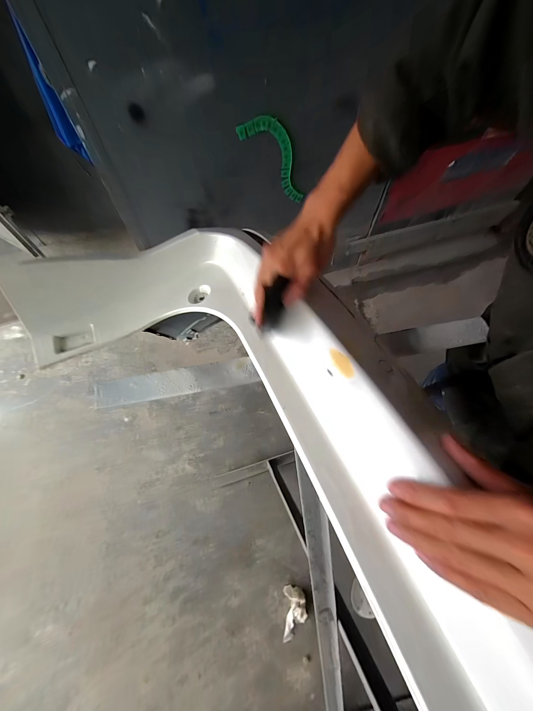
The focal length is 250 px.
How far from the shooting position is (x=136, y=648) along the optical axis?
0.897 m

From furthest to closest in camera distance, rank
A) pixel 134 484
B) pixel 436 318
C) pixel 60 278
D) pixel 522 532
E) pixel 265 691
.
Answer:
pixel 436 318
pixel 134 484
pixel 265 691
pixel 60 278
pixel 522 532

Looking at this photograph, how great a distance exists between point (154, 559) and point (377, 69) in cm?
219.1

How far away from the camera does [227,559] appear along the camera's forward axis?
104.5 cm

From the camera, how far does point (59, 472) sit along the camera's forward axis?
1.157 meters

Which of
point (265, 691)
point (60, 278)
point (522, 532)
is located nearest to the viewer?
point (522, 532)

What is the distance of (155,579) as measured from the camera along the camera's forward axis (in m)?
0.994

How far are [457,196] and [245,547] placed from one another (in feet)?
7.243

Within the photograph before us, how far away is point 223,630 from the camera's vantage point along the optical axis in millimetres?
936

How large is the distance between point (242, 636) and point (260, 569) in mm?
218

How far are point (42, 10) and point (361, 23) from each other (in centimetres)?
92.1

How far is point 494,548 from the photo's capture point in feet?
0.528

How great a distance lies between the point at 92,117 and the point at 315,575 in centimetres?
147.4

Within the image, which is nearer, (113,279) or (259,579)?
(113,279)

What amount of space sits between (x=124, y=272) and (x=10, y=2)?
76.3 cm

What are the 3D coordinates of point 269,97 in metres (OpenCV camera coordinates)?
(0.009, -0.925, 0.923)

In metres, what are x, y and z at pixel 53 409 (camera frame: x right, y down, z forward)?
(-1.219, 0.314, 1.388)

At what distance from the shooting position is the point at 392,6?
2.778 ft

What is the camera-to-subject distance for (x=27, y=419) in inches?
53.25

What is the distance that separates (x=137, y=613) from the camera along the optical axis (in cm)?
95.0

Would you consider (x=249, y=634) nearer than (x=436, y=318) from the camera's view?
Yes

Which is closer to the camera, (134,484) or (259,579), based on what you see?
(259,579)

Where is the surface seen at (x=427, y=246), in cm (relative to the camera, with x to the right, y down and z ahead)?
(110.8, -74.7, 175.0)
